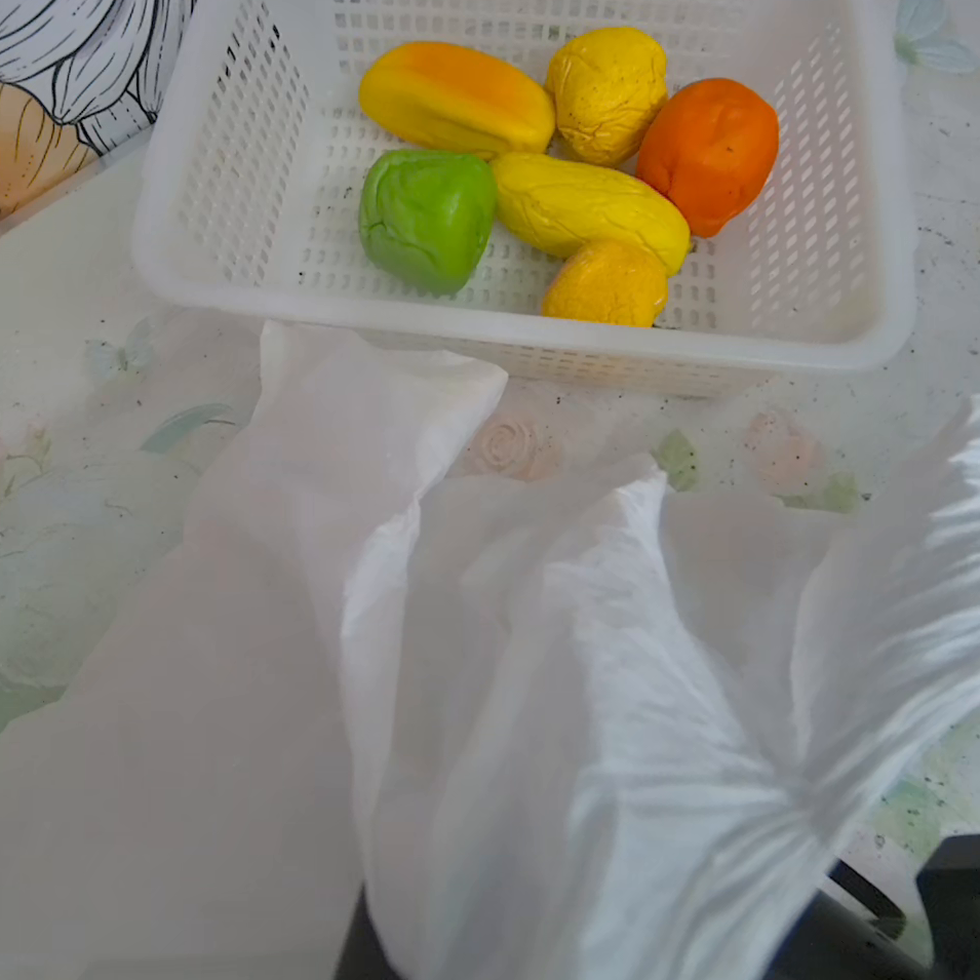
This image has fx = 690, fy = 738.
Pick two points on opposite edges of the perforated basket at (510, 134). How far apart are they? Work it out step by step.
Actual size: about 35.6 cm
Opposite edges: (167, 100), (904, 175)
Size in pixels = sqrt((904 - 167)^2 + (175 - 100)^2) = 741 px
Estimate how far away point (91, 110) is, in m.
0.479
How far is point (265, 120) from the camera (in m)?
0.421
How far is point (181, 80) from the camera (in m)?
0.356
